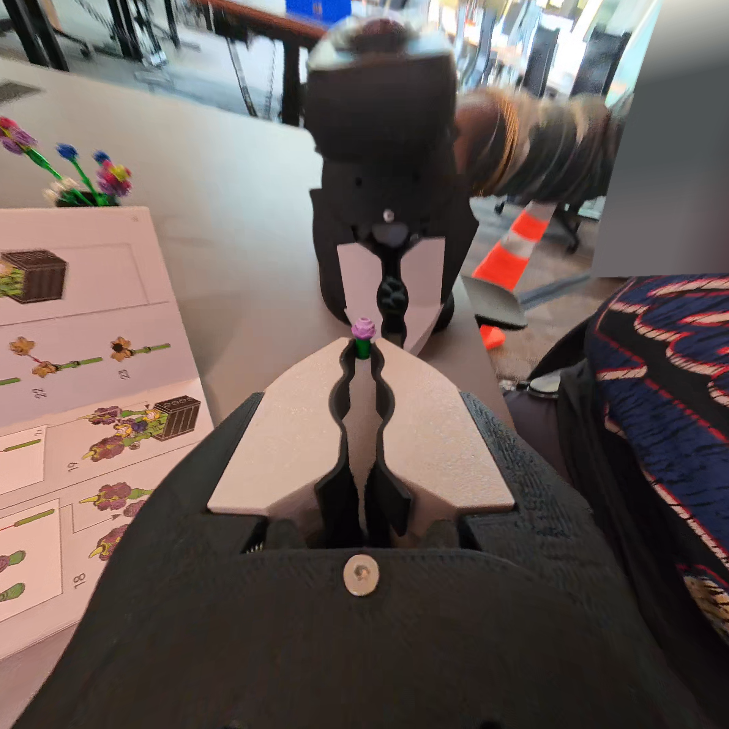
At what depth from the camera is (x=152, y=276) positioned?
0.174 metres

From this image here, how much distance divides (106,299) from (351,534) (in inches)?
7.11

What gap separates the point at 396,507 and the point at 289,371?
5.6 cm

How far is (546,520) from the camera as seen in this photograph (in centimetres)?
6.1

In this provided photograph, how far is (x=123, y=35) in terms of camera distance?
8.587 feet

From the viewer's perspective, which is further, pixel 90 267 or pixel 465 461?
pixel 90 267

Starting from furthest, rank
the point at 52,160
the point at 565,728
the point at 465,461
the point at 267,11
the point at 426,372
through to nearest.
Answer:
the point at 267,11, the point at 52,160, the point at 426,372, the point at 465,461, the point at 565,728

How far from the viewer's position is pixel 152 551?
5.6cm

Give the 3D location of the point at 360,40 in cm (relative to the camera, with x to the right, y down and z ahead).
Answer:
(-0.1, -8.5, 8.0)

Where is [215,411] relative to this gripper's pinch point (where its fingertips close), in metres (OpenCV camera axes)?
(-0.090, 0.038, 0.042)

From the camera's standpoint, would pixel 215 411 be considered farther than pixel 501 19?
No

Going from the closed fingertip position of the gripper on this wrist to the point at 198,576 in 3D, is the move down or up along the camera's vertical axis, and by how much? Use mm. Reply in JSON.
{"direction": "down", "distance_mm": 44}

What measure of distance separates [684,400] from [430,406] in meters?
0.141

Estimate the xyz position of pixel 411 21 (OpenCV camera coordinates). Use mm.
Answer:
(13, -93, 83)

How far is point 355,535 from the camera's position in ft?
0.518

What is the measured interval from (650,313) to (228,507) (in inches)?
8.81

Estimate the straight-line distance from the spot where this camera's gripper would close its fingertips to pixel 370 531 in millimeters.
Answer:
99

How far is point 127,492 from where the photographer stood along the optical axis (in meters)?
0.147

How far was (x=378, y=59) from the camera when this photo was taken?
0.255 feet

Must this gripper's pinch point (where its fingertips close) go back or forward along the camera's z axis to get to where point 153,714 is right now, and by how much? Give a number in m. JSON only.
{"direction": "back", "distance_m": 0.107}

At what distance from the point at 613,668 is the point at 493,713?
0.017m

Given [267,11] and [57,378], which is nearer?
[57,378]

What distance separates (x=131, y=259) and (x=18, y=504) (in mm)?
126

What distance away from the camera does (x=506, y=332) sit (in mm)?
1487

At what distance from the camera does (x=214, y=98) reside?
8.821 ft

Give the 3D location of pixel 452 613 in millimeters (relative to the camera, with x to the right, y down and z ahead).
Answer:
(13, 37, 45)

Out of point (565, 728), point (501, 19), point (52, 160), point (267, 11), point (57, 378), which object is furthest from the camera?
point (501, 19)
